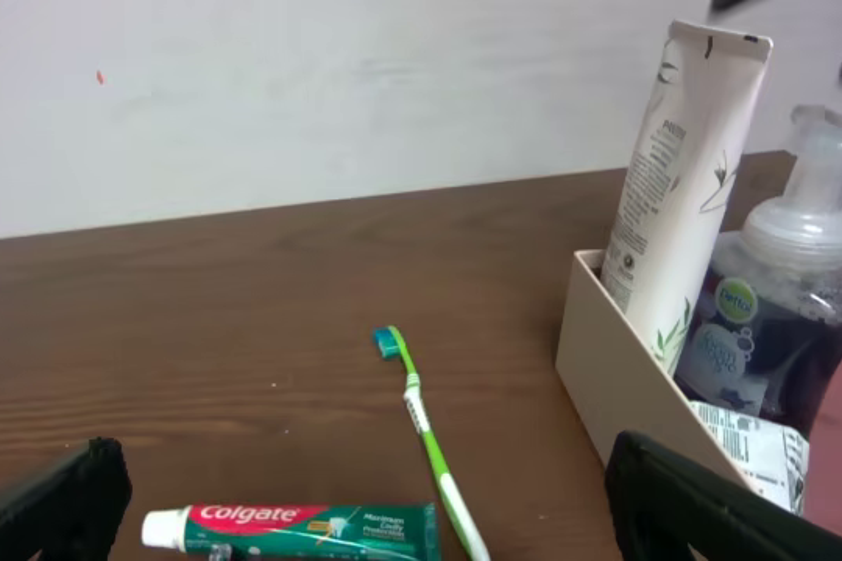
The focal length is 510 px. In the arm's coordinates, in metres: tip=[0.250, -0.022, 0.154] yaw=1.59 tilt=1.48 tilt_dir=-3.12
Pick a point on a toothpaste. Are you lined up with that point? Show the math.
Toothpaste: pixel (336, 532)
Spot straight below the gripper: below the image
Gap right in the image ≈ -0.017 m
Gap up in the image ≈ 0.080 m
Image right, in the arm's axes = (cos(yaw), sin(yaw)) = (cos(1.59), sin(1.59)) = (-0.019, 1.000)
Image up, in the arm's axes = (-sin(yaw), cos(yaw)) = (-1.000, -0.019)
Move = gap right × image right + gap up × image up = -0.017 × (-0.019, 1.000) + 0.080 × (-1.000, -0.019) = (-0.080, -0.019) m
Target = tip + move = (0.250, -0.022) + (-0.080, -0.019) = (0.170, -0.041) m
Length of the move = √((-0.080)² + (-0.019)²) = 0.082 m
Lined up (within 0.02 m)? 0.082 ≥ 0.02, so no
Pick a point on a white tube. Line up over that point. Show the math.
White tube: pixel (713, 67)
Spot straight below the gripper: below the image
Gap right in the image ≈ 0.151 m
Gap up in the image ≈ 0.158 m
Image right, in the arm's axes = (cos(yaw), sin(yaw)) = (cos(1.59), sin(1.59)) = (-0.019, 1.000)
Image up, in the arm's axes = (-sin(yaw), cos(yaw)) = (-1.000, -0.019)
Move = gap right × image right + gap up × image up = 0.151 × (-0.019, 1.000) + 0.158 × (-1.000, -0.019) = (-0.161, 0.148) m
Target = tip + move = (0.250, -0.022) + (-0.161, 0.148) = (0.089, 0.126) m
Length of the move = √((-0.161)² + 0.148²) = 0.219 m
Lined up before the move (within 0.02 m)? 0.219 ≥ 0.02, so no
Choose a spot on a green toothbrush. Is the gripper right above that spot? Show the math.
Green toothbrush: pixel (390, 342)
Spot straight below the gripper: below the image
Gap right in the image ≈ 0.017 m
Gap up in the image ≈ 0.233 m
Image right, in the arm's axes = (cos(yaw), sin(yaw)) = (cos(1.59), sin(1.59)) = (-0.019, 1.000)
Image up, in the arm's axes = (-sin(yaw), cos(yaw)) = (-1.000, -0.019)
Move = gap right × image right + gap up × image up = 0.017 × (-0.019, 1.000) + 0.233 × (-1.000, -0.019) = (-0.233, 0.013) m
Target = tip + move = (0.250, -0.022) + (-0.233, 0.013) = (0.017, -0.009) m
Length of the move = √((-0.233)² + 0.013²) = 0.233 m
Lined up (within 0.02 m)? 0.233 ≥ 0.02, so no
